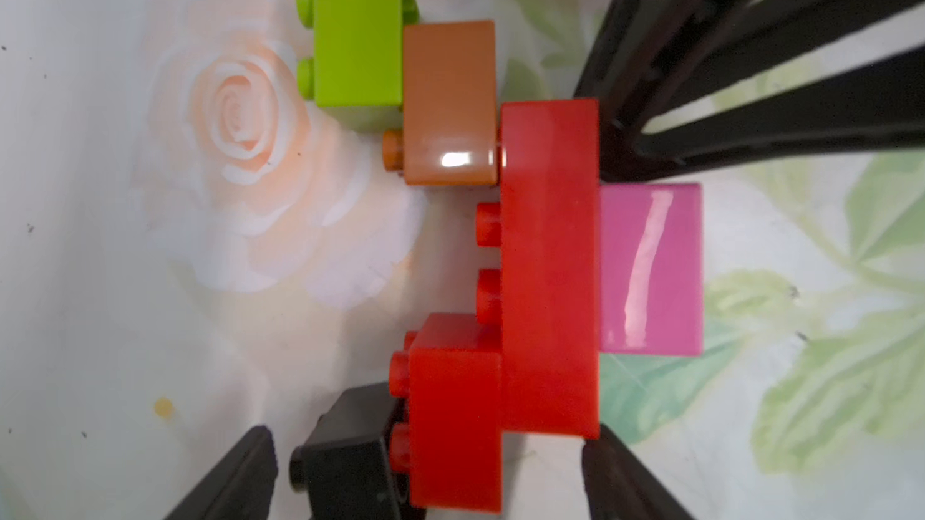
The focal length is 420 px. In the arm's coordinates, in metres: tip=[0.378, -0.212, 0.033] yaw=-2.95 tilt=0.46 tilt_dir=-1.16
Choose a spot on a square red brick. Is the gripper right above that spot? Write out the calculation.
Square red brick: pixel (455, 416)
Spot straight below the gripper: (433, 451)
Offset right in the picture ≈ 0.006 m
Offset up in the picture ≈ 0.009 m
Picture right, in the arm's axes = (cos(yaw), sin(yaw)) = (cos(-2.95), sin(-2.95)) = (-0.982, -0.190)
Picture up, in the arm's axes = (-sin(yaw), cos(yaw)) = (0.190, -0.982)
Move = offset right * picture right + offset up * picture up = 0.006 * (-0.982, -0.190) + 0.009 * (0.190, -0.982) = (-0.004, -0.010) m
Goal = tip + move = (0.378, -0.212) + (-0.004, -0.010) = (0.374, -0.222) m
Length of the move = sqrt((-0.004)^2 + (-0.010)^2) = 0.011 m
Lined up (within 0.02 m)? 0.011 < 0.02, so yes
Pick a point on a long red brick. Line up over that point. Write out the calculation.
Long red brick: pixel (548, 174)
Spot straight below the gripper: (433, 451)
Offset right in the picture ≈ 0.026 m
Offset up in the picture ≈ 0.058 m
Picture right, in the arm's axes = (cos(yaw), sin(yaw)) = (cos(-2.95), sin(-2.95)) = (-0.982, -0.190)
Picture up, in the arm's axes = (-sin(yaw), cos(yaw)) = (0.190, -0.982)
Move = offset right * picture right + offset up * picture up = 0.026 * (-0.982, -0.190) + 0.058 * (0.190, -0.982) = (-0.015, -0.062) m
Goal = tip + move = (0.378, -0.212) + (-0.015, -0.062) = (0.363, -0.274) m
Length of the move = sqrt((-0.015)^2 + (-0.062)^2) = 0.064 m
Already lined up (within 0.02 m)? 0.064 >= 0.02, so no
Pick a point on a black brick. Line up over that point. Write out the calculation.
Black brick: pixel (358, 512)
Spot straight below the gripper: (433, 451)
Offset right in the picture ≈ -0.017 m
Offset up in the picture ≈ -0.014 m
Picture right, in the arm's axes = (cos(yaw), sin(yaw)) = (cos(-2.95), sin(-2.95)) = (-0.982, -0.190)
Picture up, in the arm's axes = (-sin(yaw), cos(yaw)) = (0.190, -0.982)
Move = offset right * picture right + offset up * picture up = -0.017 * (-0.982, -0.190) + (-0.014) * (0.190, -0.982) = (0.014, 0.017) m
Goal = tip + move = (0.378, -0.212) + (0.014, 0.017) = (0.392, -0.195) m
Length of the move = sqrt(0.014^2 + 0.017^2) = 0.022 m
Already lined up (within 0.02 m)? 0.022 >= 0.02, so no
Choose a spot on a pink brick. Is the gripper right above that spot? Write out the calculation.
Pink brick: pixel (650, 268)
Spot straight below the gripper: (433, 451)
Offset right in the picture ≈ 0.049 m
Offset up in the picture ≈ 0.038 m
Picture right, in the arm's axes = (cos(yaw), sin(yaw)) = (cos(-2.95), sin(-2.95)) = (-0.982, -0.190)
Picture up, in the arm's axes = (-sin(yaw), cos(yaw)) = (0.190, -0.982)
Move = offset right * picture right + offset up * picture up = 0.049 * (-0.982, -0.190) + 0.038 * (0.190, -0.982) = (-0.041, -0.047) m
Goal = tip + move = (0.378, -0.212) + (-0.041, -0.047) = (0.337, -0.259) m
Length of the move = sqrt((-0.041)^2 + (-0.047)^2) = 0.062 m
Lined up (within 0.02 m)? 0.062 >= 0.02, so no
